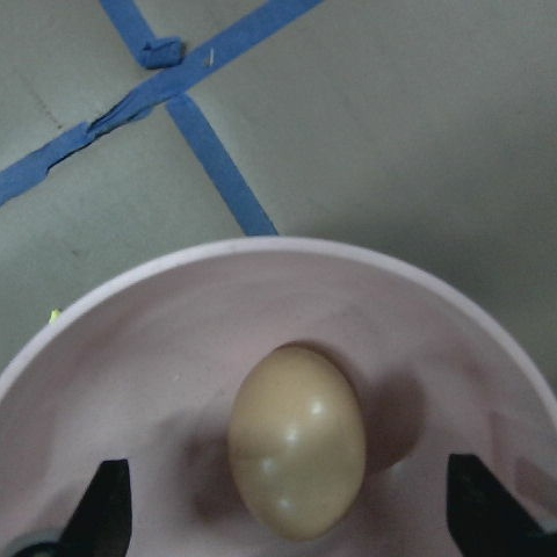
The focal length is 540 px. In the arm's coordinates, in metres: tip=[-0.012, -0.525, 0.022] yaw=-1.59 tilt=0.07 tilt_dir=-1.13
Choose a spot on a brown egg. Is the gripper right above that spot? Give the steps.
Brown egg: pixel (297, 441)
Where the gripper would land: (284, 473)
Gap right in the image ~ 0.004 m
Gap up in the image ~ 0.011 m
Image right, in the arm's axes = (cos(yaw), sin(yaw)) = (cos(-1.59), sin(-1.59)) = (-0.019, -1.000)
Image up, in the arm's axes = (-sin(yaw), cos(yaw)) = (1.000, -0.019)
Move = gap right * image right + gap up * image up = 0.004 * (-0.019, -1.000) + 0.011 * (1.000, -0.019) = (0.011, -0.004) m
New position = tip + move = (-0.012, -0.525) + (0.011, -0.004) = (-0.001, -0.529) m
Distance to move = sqrt(0.011**2 + (-0.004)**2) = 0.012 m
Lined up (within 0.02 m)? 0.012 < 0.02, so yes
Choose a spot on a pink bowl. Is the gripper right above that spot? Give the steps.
Pink bowl: pixel (159, 347)
Where the gripper would land: (284, 473)
Gap right in the image ~ -0.038 m
Gap up in the image ~ 0.036 m
Image right, in the arm's axes = (cos(yaw), sin(yaw)) = (cos(-1.59), sin(-1.59)) = (-0.019, -1.000)
Image up, in the arm's axes = (-sin(yaw), cos(yaw)) = (1.000, -0.019)
Move = gap right * image right + gap up * image up = -0.038 * (-0.019, -1.000) + 0.036 * (1.000, -0.019) = (0.037, 0.037) m
New position = tip + move = (-0.012, -0.525) + (0.037, 0.037) = (0.025, -0.488) m
Distance to move = sqrt(0.037**2 + 0.037**2) = 0.052 m
Lined up (within 0.02 m)? 0.052 >= 0.02, so no
